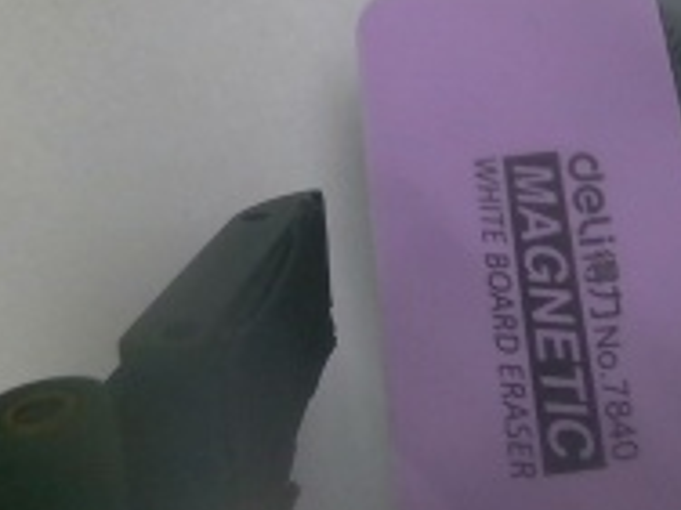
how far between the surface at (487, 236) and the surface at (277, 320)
1.6 inches.
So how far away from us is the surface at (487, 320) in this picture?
4.4 inches.
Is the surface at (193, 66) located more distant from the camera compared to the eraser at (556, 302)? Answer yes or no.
Yes.
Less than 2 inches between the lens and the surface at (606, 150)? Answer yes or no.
No.
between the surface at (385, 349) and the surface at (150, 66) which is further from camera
The surface at (150, 66).
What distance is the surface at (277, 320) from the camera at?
3.3 inches.
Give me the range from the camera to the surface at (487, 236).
4.5 inches.
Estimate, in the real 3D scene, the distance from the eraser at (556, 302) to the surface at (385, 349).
1.0 inches.
